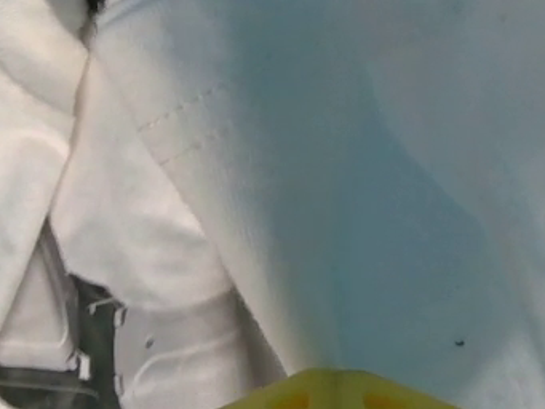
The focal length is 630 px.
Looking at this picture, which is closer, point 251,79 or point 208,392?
point 251,79

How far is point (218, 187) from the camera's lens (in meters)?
0.104

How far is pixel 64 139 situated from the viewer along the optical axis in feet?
0.674

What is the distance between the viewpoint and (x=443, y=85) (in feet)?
0.548

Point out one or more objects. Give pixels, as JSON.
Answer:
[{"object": "white t-shirt", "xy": [342, 195]}]

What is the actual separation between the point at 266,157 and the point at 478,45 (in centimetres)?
9.0

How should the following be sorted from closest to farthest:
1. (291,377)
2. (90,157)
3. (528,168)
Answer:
1. (291,377)
2. (528,168)
3. (90,157)

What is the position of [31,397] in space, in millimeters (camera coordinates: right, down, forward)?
(-82, 65, 225)

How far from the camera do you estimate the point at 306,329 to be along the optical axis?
0.103m

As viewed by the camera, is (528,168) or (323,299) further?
(528,168)

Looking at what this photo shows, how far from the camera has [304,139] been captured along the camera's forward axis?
0.356ft

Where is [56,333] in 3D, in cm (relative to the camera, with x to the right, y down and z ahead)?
(-7.2, 4.3, 22.0)

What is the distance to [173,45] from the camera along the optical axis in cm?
10.3

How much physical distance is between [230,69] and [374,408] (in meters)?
0.057

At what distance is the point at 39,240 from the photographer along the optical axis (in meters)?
0.216

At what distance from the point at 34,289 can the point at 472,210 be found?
0.486 feet

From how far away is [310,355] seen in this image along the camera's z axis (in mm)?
102

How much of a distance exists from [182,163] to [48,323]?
0.451ft
